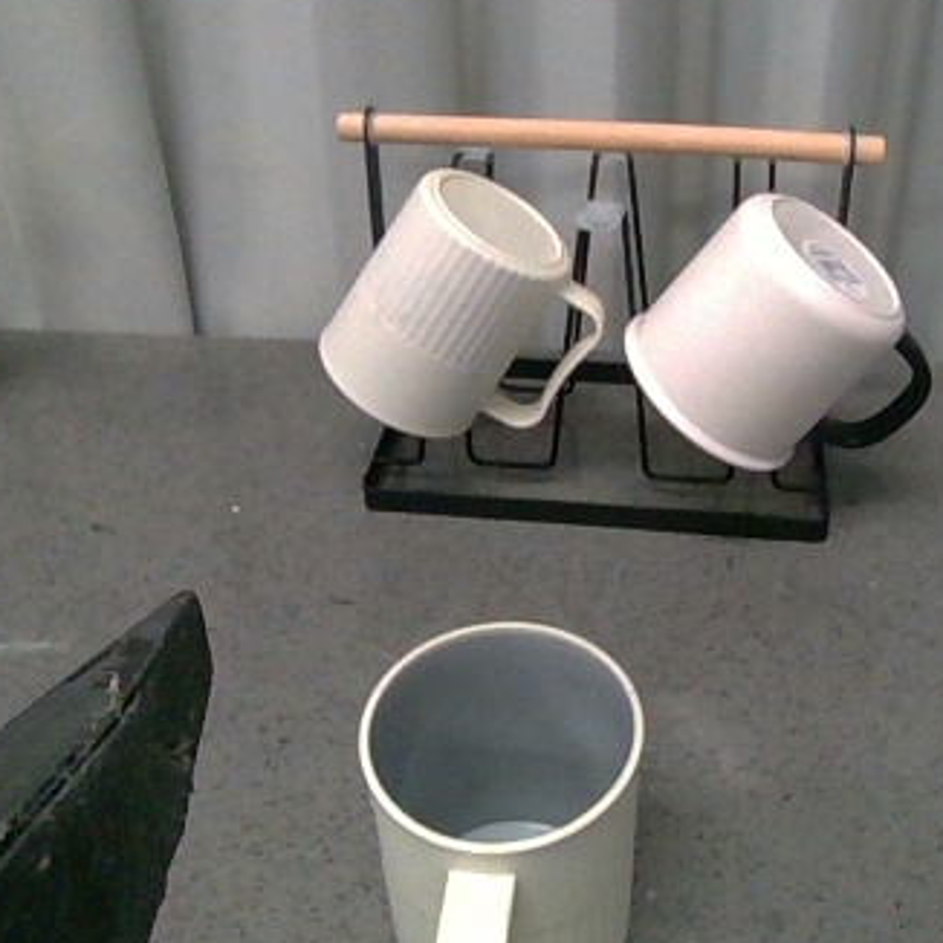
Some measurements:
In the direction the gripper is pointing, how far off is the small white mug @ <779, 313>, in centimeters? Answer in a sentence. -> The gripper's remaining advance to be level with the small white mug @ <779, 313> is 33 centimeters.
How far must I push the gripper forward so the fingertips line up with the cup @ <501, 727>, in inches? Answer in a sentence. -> Along where the gripper points, the separation between its tips and the cup @ <501, 727> is 8 inches.
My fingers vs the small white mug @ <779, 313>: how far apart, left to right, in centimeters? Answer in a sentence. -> The lateral move that lines the hand up with the small white mug @ <779, 313> is 8 centimeters right.
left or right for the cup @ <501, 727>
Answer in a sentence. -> Measured against the claw, the cup @ <501, 727> lies left.
